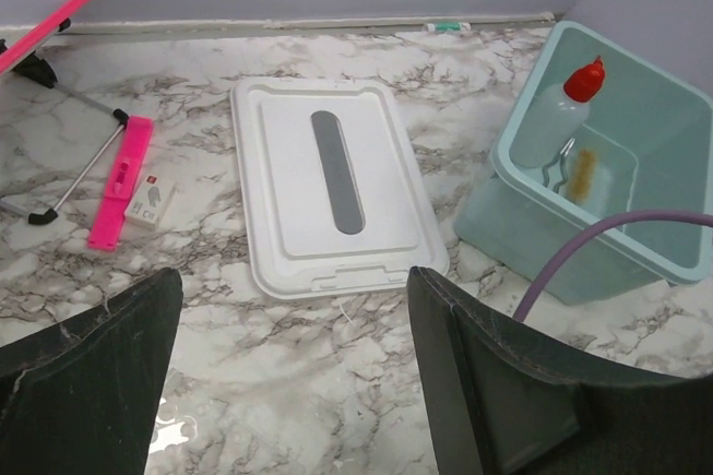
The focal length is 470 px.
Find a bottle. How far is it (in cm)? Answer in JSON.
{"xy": [559, 115], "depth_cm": 55.0}
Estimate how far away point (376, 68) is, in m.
0.67
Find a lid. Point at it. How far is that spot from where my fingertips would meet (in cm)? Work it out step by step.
Where the fingertips would meet: pixel (297, 278), depth ≈ 14.9 cm
Lid: pixel (332, 180), depth ≈ 53.1 cm
Forward = object depth − fingertip depth = 53.1 − 14.9 = 38.2 cm
Right of the fingertips ≈ 2.1 cm
Down from the fingertips ≈ -6.1 cm
Straight-line distance = √(forward² + right² + down²) = √(38.2² + 2.1² + (-6.1)²) = 38.7 cm
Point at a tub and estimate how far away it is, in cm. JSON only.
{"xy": [665, 261], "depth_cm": 40.2}
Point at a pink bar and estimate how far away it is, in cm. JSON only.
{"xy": [122, 180], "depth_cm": 47.8}
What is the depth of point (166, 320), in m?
0.13
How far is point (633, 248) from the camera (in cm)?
40.4
